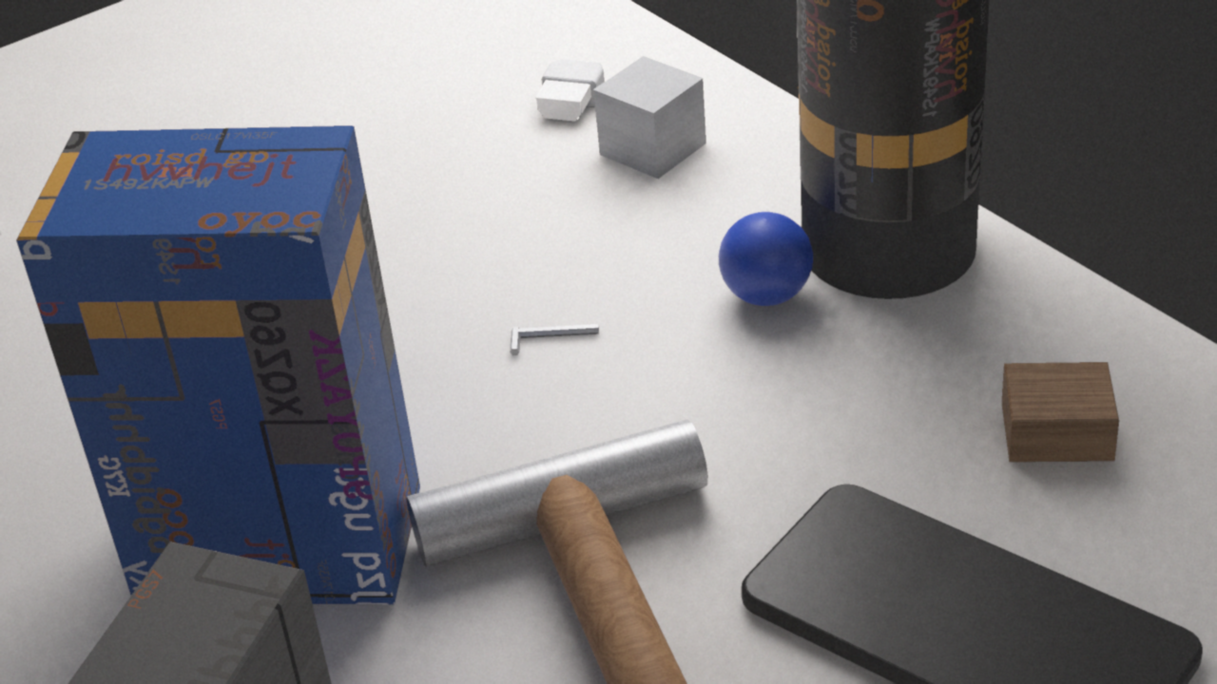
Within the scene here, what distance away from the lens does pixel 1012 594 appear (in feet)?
2.283

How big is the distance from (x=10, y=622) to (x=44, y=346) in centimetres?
16.6

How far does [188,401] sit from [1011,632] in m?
0.290

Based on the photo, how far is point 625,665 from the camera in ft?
2.176

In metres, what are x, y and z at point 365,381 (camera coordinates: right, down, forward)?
(-0.083, 0.014, 0.683)

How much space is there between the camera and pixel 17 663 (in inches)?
28.24

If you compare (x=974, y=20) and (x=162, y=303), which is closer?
(x=162, y=303)

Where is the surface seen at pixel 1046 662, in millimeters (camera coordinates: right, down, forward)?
(147, 108, 671)

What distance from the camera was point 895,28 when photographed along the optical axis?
0.762 m

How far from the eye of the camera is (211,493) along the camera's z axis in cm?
69.6

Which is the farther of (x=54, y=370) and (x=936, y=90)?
(x=54, y=370)

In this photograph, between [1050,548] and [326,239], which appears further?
[1050,548]

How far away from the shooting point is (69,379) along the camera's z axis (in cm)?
66.8

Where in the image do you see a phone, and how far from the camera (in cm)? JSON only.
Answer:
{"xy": [951, 604], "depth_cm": 69.4}

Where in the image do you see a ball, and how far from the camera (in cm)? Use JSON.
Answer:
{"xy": [765, 258], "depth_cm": 82.0}

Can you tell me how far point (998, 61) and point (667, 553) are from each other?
159.8 cm

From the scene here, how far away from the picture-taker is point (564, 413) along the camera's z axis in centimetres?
80.2

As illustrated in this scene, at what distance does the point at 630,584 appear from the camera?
0.693 meters

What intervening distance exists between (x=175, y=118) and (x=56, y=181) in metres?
0.354
